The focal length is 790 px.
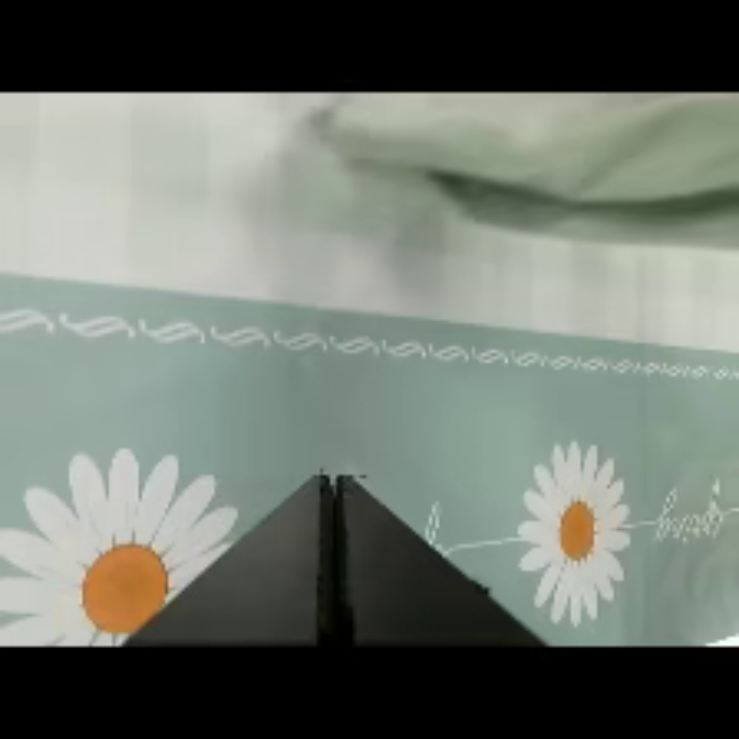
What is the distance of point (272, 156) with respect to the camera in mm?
394

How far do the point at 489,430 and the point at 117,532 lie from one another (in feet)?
0.78

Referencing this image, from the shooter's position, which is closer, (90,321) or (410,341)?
(90,321)

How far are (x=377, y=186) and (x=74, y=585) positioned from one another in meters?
0.26

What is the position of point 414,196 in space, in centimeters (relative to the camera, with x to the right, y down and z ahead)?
(4.0, -10.6, 45.1)

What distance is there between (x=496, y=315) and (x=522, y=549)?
5.74 inches

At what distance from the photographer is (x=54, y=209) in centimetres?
32.7

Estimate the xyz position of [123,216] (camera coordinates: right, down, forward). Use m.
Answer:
(-0.096, -0.072, 0.346)

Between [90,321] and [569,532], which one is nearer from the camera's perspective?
[90,321]

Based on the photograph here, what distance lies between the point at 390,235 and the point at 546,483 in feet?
0.63

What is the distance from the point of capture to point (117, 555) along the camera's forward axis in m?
0.33

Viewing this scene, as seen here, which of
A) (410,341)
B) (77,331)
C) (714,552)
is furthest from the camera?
(714,552)

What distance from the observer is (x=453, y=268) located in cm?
46.8

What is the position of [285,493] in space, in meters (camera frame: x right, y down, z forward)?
(-0.029, 0.054, 0.387)

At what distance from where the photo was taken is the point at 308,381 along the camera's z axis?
1.313ft

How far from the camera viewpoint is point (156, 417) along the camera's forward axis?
349 millimetres

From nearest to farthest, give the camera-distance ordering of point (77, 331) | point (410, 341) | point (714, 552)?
point (77, 331)
point (410, 341)
point (714, 552)

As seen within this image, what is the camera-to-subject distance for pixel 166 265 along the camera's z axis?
0.36m

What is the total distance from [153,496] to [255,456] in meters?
0.06

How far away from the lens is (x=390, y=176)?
44.1 centimetres

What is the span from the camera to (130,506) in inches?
13.32

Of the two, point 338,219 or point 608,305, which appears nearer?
point 338,219

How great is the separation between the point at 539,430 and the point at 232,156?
260mm
